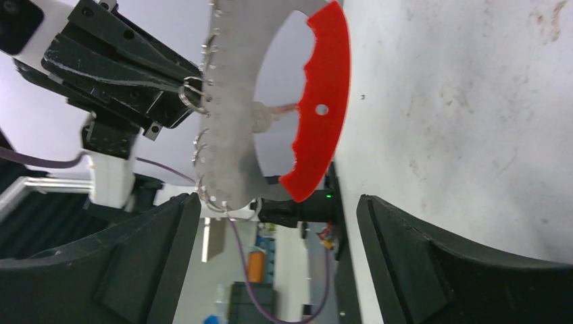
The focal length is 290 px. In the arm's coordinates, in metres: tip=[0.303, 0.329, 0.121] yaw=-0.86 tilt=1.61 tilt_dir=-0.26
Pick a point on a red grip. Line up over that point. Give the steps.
Red grip: at (327, 67)
Spot straight below the gripper: (490, 207)
Error right in the picture ≈ 0.071 m (as if seen from straight overhead; perspective puts the point's pixel left of the landing spot)
Error up in the picture ≈ 0.002 m
Picture right, in the arm's axes = (cos(yaw), sin(yaw)) = (cos(-0.86), sin(-0.86)) = (0.652, -0.758)
Picture up, in the arm's axes = (-sin(yaw), cos(yaw)) = (0.758, 0.652)
Move = error right × picture right + error up × picture up = 0.071 × (0.652, -0.758) + 0.002 × (0.758, 0.652) = (0.048, -0.053) m
Goal = tip + move = (0.303, 0.329) + (0.048, -0.053) = (0.351, 0.276) m
Length of the move = √(0.048² + (-0.053)²) = 0.072 m
Already lined up (within 0.02 m)? 0.072 ≥ 0.02, so no
